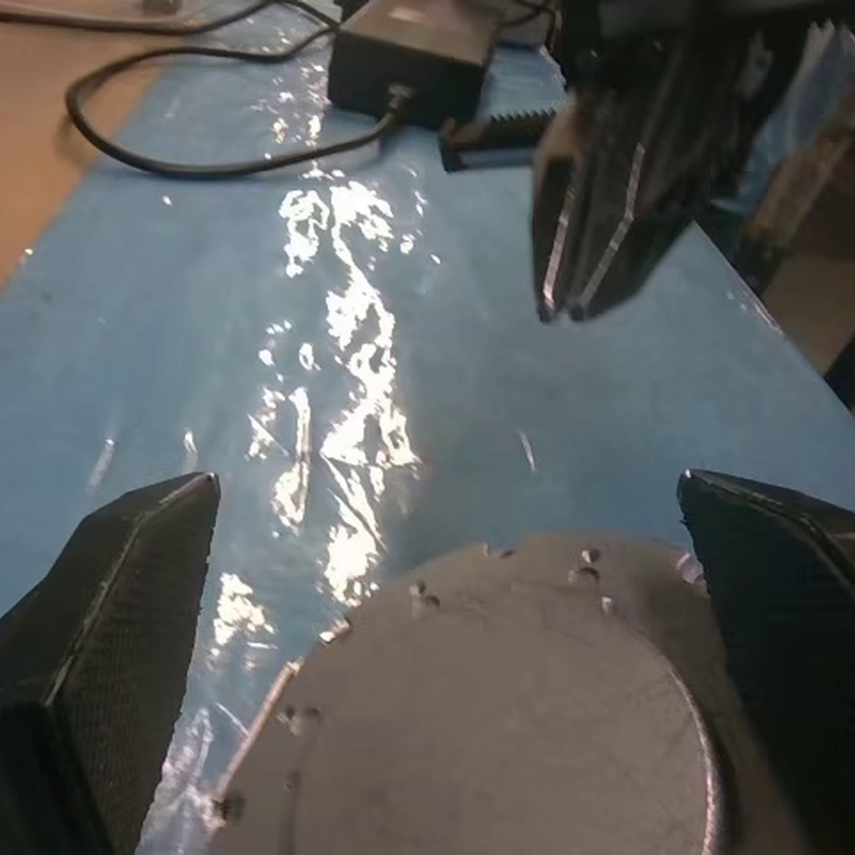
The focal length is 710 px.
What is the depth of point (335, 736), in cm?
9.5
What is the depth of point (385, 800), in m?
0.087
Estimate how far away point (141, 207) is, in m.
0.314
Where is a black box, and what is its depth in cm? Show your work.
Position in the image: (405, 63)
Edges: (336, 38), (485, 72)
Apparent size = sqrt((485 - 336)^2 + (72 - 38)^2) = 153 px
Actual size ≈ 8.9 cm
Depth = focal length * actual size / apparent size = 710 * 8.9 / 153 = 41.3 cm
